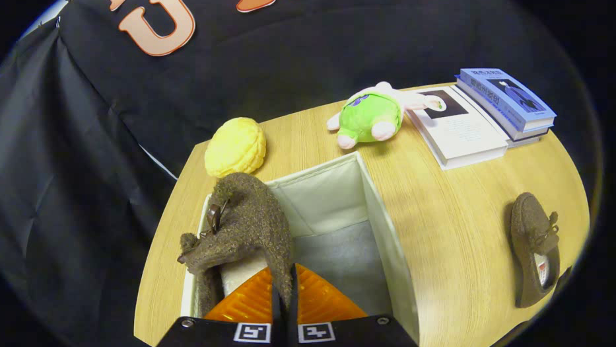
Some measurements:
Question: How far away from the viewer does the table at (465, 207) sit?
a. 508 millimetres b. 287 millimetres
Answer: b

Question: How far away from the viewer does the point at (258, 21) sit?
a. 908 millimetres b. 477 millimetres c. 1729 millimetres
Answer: b

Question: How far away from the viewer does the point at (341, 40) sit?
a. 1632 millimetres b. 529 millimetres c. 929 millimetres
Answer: b

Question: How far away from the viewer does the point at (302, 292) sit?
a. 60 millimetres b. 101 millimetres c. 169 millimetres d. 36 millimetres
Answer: b

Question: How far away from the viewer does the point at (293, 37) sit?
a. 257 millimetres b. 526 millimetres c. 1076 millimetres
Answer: b

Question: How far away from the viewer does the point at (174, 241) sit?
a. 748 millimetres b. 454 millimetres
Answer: b

